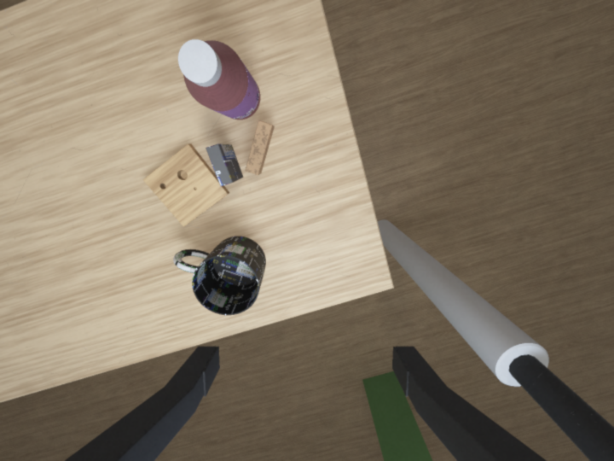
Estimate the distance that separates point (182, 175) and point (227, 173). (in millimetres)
100
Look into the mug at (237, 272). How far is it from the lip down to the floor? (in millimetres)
75
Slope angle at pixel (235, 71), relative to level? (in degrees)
61
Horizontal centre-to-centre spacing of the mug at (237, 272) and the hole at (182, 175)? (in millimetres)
145
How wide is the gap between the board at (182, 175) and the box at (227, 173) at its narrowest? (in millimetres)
15
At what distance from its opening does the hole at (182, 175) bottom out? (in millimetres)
11
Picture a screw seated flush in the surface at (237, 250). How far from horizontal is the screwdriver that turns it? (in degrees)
1
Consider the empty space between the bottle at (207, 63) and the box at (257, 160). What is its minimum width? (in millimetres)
14
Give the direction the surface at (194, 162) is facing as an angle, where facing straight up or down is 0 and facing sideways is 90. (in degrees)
1
